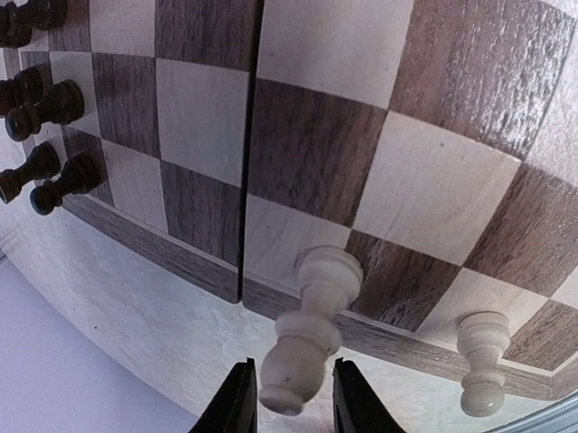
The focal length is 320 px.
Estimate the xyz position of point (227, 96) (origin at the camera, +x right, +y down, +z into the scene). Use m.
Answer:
(-0.014, -0.028, 0.069)

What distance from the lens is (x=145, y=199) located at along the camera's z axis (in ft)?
0.337

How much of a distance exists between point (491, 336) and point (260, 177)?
2.92 inches

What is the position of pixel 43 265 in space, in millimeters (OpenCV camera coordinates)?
(-314, 62, 320)

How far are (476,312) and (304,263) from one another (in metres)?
0.051

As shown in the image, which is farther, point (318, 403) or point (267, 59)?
point (318, 403)

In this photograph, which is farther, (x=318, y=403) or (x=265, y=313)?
(x=318, y=403)

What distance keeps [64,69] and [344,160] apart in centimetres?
10.1

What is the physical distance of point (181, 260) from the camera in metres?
0.114

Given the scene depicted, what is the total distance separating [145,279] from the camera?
0.195 meters

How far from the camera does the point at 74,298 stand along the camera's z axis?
0.325 metres

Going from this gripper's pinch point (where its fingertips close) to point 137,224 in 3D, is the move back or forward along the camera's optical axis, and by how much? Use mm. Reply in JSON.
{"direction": "forward", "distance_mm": 19}

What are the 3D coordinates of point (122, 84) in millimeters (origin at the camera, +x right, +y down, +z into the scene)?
(-49, -39, 79)

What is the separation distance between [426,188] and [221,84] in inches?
2.00

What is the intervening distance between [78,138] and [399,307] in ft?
0.417

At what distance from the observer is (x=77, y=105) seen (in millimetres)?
88

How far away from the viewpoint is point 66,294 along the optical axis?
13.36 inches

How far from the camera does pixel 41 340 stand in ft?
1.418

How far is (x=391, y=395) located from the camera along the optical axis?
0.165 meters

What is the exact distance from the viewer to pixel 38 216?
0.770ft

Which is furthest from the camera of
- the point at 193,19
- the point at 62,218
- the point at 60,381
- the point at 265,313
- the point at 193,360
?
the point at 60,381

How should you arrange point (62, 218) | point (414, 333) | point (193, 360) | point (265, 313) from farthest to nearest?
point (193, 360) → point (62, 218) → point (265, 313) → point (414, 333)

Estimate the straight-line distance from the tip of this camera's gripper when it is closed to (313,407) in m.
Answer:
0.154

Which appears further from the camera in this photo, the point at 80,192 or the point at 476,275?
the point at 80,192

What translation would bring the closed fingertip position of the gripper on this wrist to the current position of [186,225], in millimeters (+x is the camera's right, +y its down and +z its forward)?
(-35, -48, 7)

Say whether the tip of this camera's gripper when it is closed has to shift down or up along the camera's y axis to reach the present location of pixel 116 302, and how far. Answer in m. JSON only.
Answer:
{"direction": "down", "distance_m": 0.027}

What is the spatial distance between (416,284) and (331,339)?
0.028 metres
